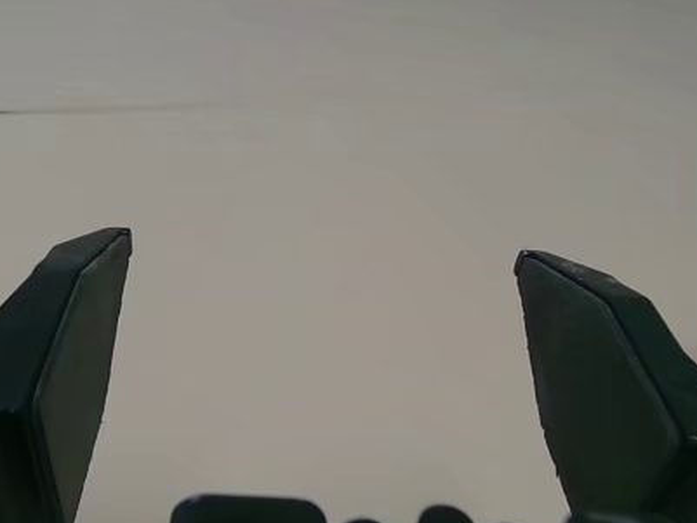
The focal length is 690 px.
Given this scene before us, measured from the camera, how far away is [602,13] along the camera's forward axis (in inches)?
23.96

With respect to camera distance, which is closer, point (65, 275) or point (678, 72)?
point (65, 275)

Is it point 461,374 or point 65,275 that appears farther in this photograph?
point 461,374

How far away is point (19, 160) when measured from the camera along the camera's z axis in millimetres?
345

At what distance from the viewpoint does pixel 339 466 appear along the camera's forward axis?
0.707 ft

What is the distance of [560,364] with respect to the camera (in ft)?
0.357

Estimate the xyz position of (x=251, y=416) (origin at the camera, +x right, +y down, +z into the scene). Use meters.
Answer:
(-0.032, 0.051, 0.227)

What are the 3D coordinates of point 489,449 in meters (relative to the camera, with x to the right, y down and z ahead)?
(0.044, 0.060, 0.226)

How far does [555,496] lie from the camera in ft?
0.707

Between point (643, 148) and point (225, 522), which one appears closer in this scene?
point (225, 522)

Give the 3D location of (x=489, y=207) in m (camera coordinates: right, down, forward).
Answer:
(0.068, -0.026, 0.343)

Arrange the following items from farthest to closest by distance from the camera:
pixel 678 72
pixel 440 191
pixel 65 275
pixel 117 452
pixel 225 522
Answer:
1. pixel 678 72
2. pixel 440 191
3. pixel 117 452
4. pixel 65 275
5. pixel 225 522

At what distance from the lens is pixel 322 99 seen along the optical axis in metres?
0.432

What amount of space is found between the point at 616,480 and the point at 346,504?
12.7cm

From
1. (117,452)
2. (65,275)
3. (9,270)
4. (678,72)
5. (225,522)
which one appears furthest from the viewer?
(678,72)

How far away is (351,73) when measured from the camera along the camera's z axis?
46.8 centimetres

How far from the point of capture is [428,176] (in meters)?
0.364

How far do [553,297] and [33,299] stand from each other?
0.255ft

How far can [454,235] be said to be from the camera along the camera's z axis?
0.322 metres

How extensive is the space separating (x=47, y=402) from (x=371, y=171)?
0.298 metres

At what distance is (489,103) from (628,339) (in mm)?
374

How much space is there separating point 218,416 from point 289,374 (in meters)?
0.031

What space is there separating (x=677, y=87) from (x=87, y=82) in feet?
1.301
